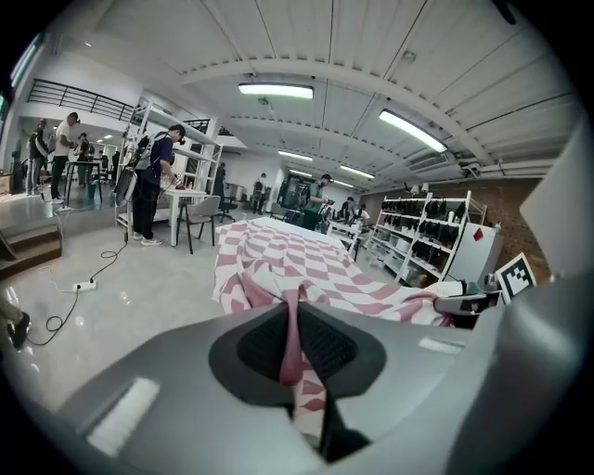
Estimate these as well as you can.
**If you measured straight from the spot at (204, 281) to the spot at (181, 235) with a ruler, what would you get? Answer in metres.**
Close to 1.299 m.

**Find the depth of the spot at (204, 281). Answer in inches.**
Approximately 51.1 in.

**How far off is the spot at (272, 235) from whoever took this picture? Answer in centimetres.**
75.6 cm, roughly.

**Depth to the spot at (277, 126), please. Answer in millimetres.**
3164 mm from the camera.

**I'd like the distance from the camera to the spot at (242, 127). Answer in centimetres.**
Maybe 366.4 cm.

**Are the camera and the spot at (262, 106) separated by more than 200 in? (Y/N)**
N

